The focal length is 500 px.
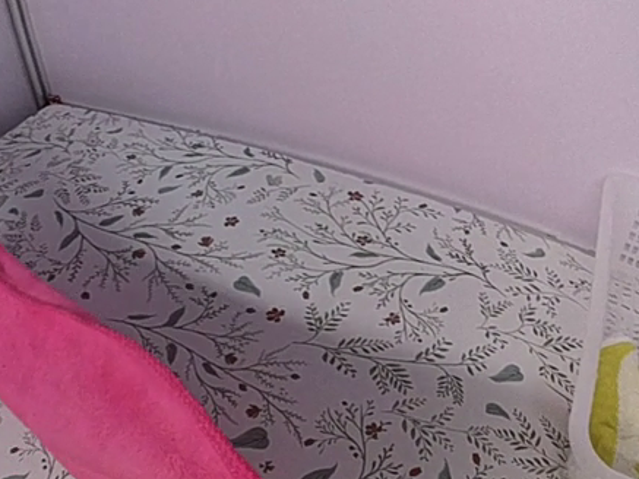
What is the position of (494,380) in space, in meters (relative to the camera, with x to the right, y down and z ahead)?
(0.152, 0.119, 0.398)

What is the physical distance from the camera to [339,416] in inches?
14.75

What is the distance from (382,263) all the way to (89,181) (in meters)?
0.394

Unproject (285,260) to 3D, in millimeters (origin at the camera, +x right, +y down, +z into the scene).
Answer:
(-34, 21, 501)

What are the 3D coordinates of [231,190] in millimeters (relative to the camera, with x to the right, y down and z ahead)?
(-104, -59, 588)

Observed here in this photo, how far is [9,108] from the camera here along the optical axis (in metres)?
0.780

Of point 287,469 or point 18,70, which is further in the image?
point 18,70

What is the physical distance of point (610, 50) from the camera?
0.397 meters

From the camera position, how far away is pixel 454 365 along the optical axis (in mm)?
409

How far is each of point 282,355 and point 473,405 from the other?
0.166m

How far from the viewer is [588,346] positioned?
0.300m

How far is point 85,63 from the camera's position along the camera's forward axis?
732 millimetres

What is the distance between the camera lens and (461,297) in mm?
466

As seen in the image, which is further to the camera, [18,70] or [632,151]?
[18,70]

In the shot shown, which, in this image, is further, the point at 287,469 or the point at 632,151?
the point at 632,151

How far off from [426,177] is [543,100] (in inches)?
6.93

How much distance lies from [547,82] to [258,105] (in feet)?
1.190

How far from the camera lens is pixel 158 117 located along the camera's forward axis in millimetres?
738

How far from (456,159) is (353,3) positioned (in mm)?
210

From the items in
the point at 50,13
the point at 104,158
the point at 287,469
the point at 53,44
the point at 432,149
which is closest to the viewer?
the point at 287,469

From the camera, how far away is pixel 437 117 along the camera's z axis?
0.536 m

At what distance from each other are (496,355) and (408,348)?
0.081m

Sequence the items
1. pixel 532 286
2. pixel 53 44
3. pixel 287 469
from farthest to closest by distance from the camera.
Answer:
pixel 53 44
pixel 532 286
pixel 287 469
